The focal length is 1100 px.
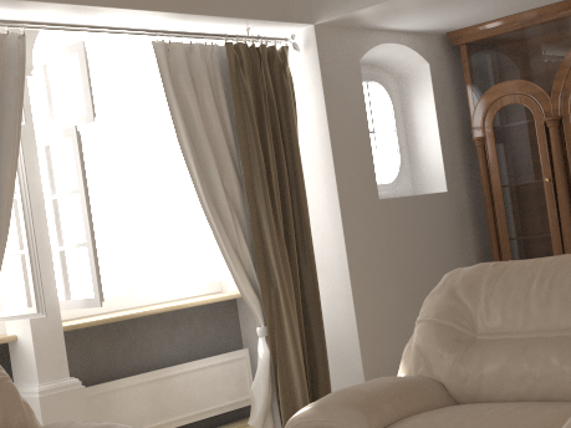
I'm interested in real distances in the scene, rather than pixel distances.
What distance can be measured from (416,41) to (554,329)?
4.02 meters

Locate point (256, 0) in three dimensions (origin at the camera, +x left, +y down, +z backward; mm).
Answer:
(162, -1174, -6145)

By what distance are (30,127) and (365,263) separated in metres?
2.22

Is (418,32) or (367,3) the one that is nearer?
(367,3)

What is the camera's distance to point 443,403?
3754 mm

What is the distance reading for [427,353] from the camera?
3.88 meters

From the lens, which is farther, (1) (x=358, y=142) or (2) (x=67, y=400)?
(1) (x=358, y=142)

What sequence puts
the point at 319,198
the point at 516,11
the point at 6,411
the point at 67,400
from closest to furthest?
the point at 6,411 < the point at 67,400 < the point at 319,198 < the point at 516,11

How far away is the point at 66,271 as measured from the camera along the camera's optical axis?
5690 mm

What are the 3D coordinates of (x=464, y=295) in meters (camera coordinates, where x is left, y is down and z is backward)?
(-0.61, 0.28, -3.89)

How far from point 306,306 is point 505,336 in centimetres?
266

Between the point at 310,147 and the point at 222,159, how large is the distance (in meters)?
0.76

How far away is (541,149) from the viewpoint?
7276mm

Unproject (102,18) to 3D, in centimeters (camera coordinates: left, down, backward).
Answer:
(91, -97, -546)

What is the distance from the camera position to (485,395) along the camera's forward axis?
146 inches

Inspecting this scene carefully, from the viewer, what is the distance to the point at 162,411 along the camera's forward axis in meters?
6.27

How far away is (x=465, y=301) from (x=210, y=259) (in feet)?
10.9

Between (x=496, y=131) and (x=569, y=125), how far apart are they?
0.49 m

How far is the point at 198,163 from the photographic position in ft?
19.2

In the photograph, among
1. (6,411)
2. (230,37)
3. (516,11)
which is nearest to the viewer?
(6,411)

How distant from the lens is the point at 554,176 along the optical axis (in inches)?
287

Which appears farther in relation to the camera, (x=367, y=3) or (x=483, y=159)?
(x=483, y=159)

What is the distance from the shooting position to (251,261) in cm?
607
